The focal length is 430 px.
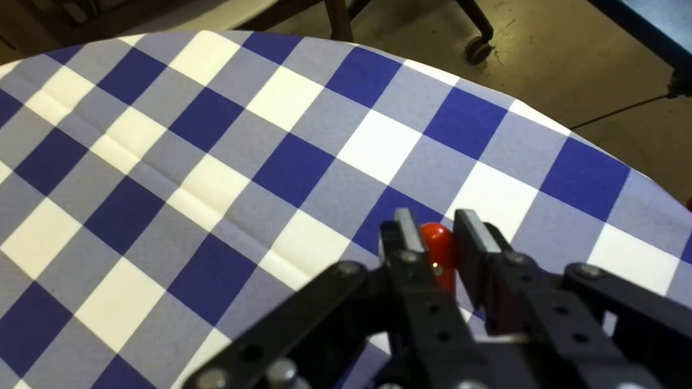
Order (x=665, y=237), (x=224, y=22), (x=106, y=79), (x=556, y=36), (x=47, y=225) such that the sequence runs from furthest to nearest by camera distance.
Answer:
(x=556, y=36) > (x=224, y=22) > (x=106, y=79) > (x=47, y=225) > (x=665, y=237)

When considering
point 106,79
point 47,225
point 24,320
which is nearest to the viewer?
point 24,320

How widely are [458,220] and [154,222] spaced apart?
21.3 cm

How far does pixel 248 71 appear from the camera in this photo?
12.87 inches

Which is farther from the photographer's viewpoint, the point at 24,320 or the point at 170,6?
the point at 170,6

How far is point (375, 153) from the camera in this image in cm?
28.4

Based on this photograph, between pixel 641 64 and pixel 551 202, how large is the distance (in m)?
1.133

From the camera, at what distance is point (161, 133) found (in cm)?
31.6

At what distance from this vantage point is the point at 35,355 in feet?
0.861

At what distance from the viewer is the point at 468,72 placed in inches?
44.88

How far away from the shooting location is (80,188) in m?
0.306

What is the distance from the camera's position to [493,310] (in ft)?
0.395

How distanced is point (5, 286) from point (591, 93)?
1.223 meters

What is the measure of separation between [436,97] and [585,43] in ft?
3.603

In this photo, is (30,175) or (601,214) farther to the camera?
(30,175)

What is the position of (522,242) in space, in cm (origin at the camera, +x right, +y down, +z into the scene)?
(10.4, 2.8, 24.7)

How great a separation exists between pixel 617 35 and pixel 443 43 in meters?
0.471

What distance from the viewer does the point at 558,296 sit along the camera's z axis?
102 millimetres

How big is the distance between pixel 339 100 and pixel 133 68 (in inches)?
6.85

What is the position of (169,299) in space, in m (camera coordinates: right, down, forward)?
(-0.108, 0.065, 0.264)

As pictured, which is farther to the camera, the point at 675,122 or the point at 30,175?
the point at 675,122

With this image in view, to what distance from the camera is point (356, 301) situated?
4.43 inches

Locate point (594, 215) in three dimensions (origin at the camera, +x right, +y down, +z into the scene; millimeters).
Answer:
(146, 12, 248)
